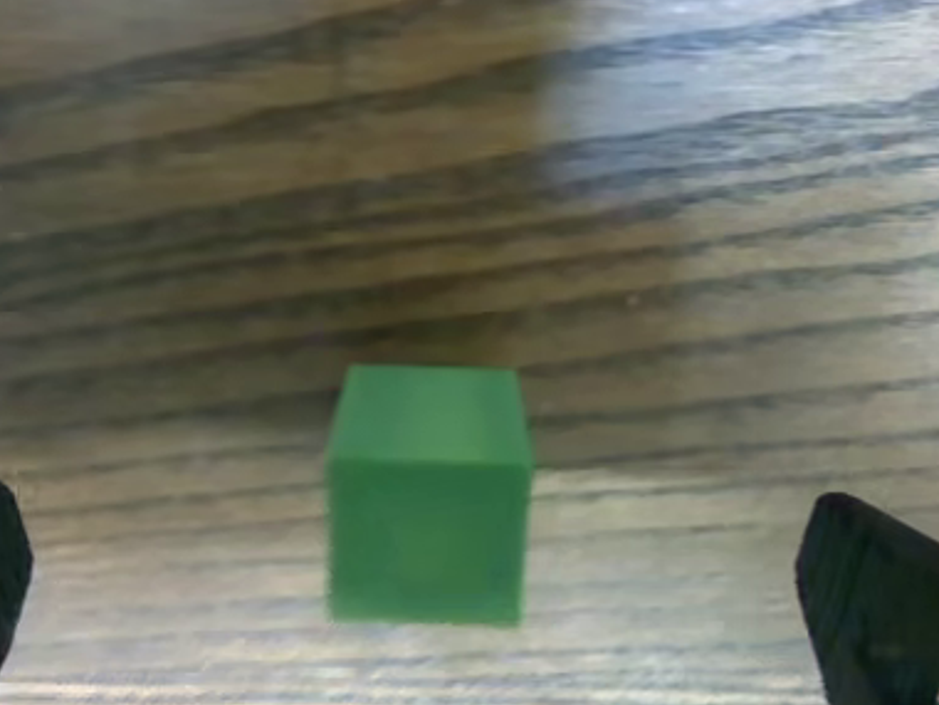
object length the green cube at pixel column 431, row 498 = 4 cm
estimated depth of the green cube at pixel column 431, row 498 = 10 cm
